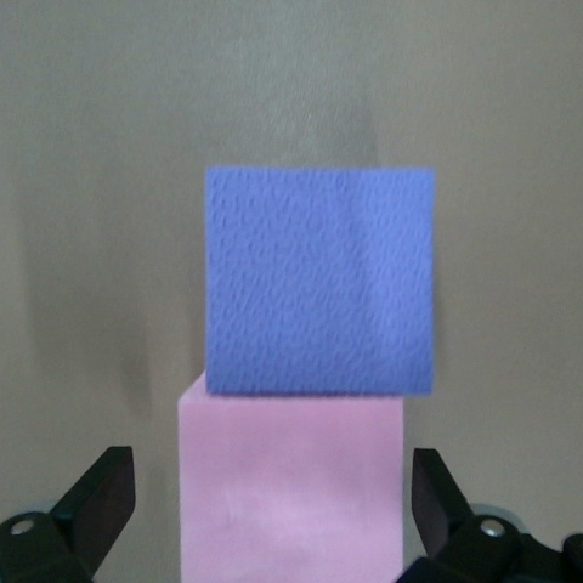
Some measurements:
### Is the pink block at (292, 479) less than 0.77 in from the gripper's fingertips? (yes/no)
No

